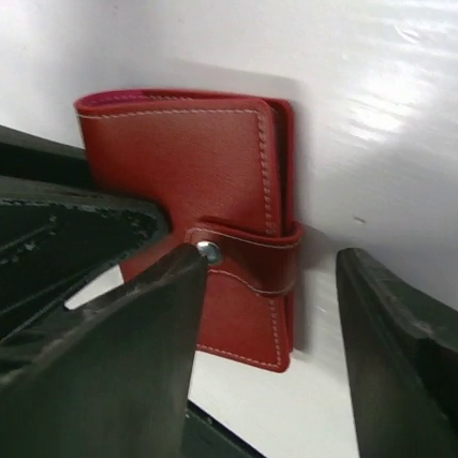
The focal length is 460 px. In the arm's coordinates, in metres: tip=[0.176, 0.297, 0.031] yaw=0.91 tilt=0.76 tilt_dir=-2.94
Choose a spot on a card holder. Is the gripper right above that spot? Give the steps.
Card holder: pixel (188, 149)
Where the gripper would land: (280, 248)
Offset right in the image ≈ -0.030 m
Offset up in the image ≈ 0.031 m
Image right, in the arm's axes = (cos(yaw), sin(yaw)) = (cos(0.91), sin(0.91)) = (0.614, 0.790)
Image up, in the arm's axes = (-sin(yaw), cos(yaw)) = (-0.790, 0.614)
Move = offset right × image right + offset up × image up = -0.030 × (0.614, 0.790) + 0.031 × (-0.790, 0.614) = (-0.043, -0.005) m
New position = tip + move = (0.176, 0.297) + (-0.043, -0.005) = (0.133, 0.292) m
Distance to move = √((-0.043)² + (-0.005)²) = 0.043 m
Lined up (within 0.02 m)? 0.043 ≥ 0.02, so no
